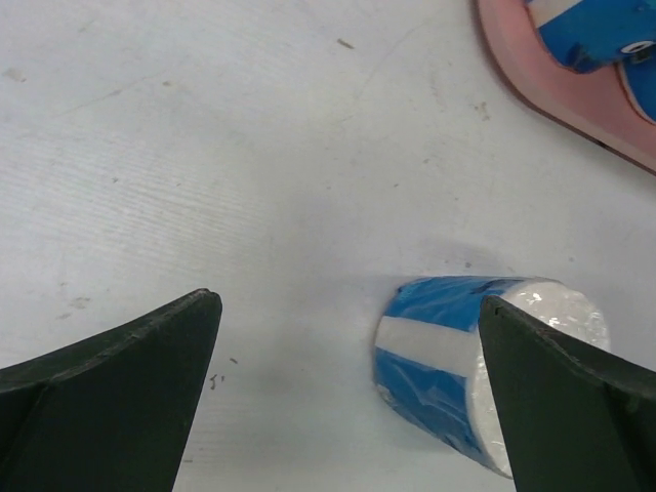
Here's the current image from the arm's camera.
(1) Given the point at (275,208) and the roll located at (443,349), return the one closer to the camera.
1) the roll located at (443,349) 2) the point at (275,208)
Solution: 1)
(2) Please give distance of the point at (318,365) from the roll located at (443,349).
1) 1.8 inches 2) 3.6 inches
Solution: 2)
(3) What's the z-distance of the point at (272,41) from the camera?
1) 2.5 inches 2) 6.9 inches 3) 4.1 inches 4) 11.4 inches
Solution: 4)
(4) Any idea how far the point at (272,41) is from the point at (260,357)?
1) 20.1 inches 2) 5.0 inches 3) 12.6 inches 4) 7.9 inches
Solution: 4)
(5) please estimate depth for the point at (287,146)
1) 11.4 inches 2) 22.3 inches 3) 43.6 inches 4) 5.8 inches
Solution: 1)
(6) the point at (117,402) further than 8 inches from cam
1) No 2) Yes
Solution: 1)
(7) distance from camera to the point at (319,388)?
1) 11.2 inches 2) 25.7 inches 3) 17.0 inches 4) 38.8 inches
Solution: 1)
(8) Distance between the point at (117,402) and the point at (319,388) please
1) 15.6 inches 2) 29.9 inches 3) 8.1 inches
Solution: 3)
